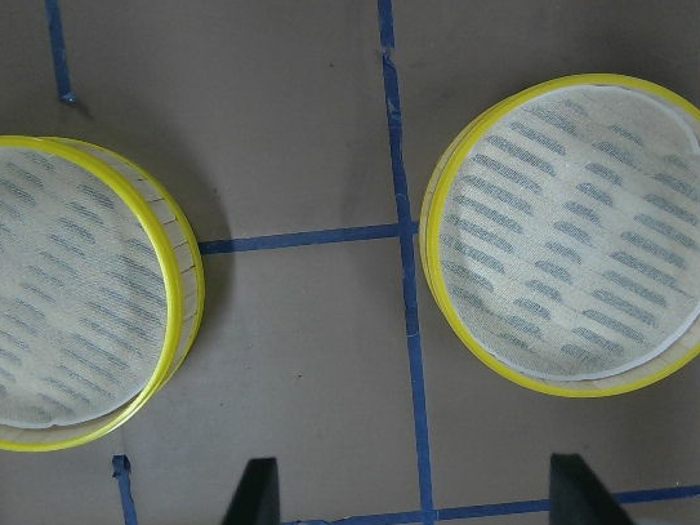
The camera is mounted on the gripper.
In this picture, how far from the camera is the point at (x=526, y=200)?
43.1 centimetres from the camera.
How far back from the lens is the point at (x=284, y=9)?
I'd say 44.0 centimetres.
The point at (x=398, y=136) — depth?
That's 45.1 centimetres.
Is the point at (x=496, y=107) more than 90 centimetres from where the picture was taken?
No.
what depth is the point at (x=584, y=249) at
Close to 43.6 centimetres.
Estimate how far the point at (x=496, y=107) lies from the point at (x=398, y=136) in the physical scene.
Just about 7.5 centimetres.
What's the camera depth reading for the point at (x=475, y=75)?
Its depth is about 44.4 centimetres.
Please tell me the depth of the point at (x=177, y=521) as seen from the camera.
Looks like 50.0 centimetres.
